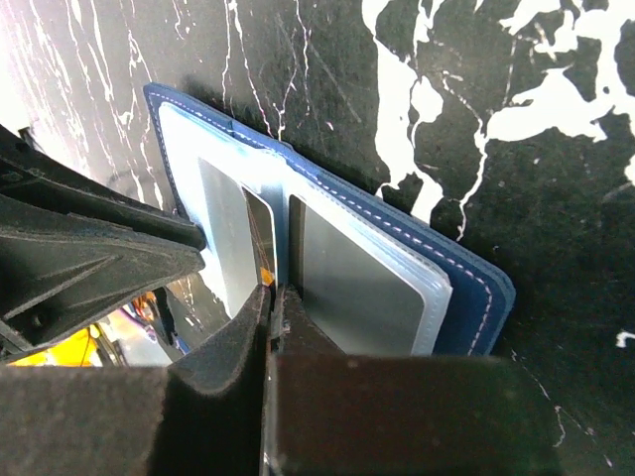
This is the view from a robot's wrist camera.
Question: Estimate depth: the point at [483, 28].
a: 0.222 m
b: 0.130 m
c: 0.076 m
d: 0.044 m
Answer: c

Question: Quick check: how far is the point at [483, 28] from the point at [240, 215]?
a: 0.048 m
b: 0.102 m
Answer: b

Question: Which one is closer up, the point at [188, 345] or the point at [311, 307]?
a: the point at [188, 345]
b: the point at [311, 307]
Answer: b

Question: camera to the point at [193, 293] distance pls
a: 0.417 m
b: 0.273 m
Answer: b

